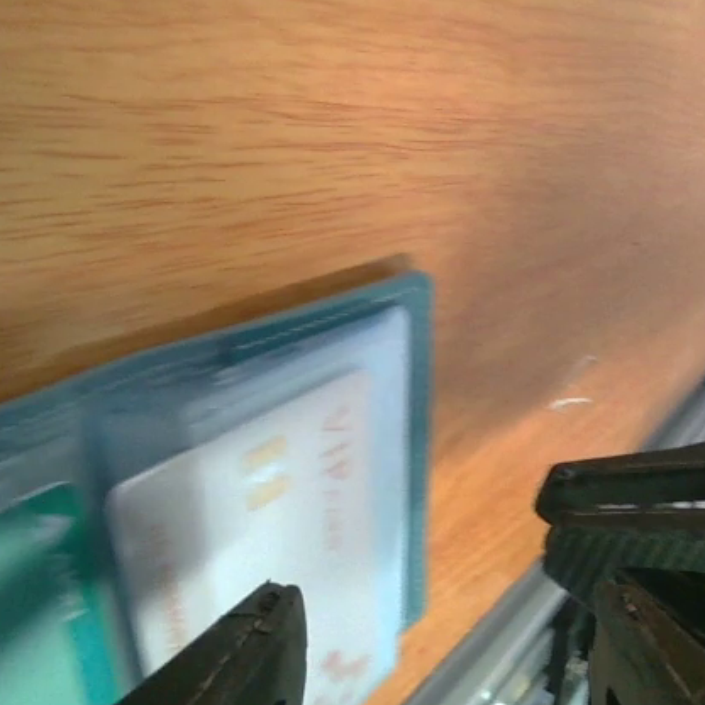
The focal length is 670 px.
<question>Which way should I push the teal card located at 11,663 to get it farther from the thin credit card located at 266,502: right or left, from the camera's view?</question>
<answer>left</answer>
<question>Which direction, right or left in the image, do you nudge the teal card located at 11,663 to move it nearer the thin credit card located at 266,502?</question>
<answer>right</answer>
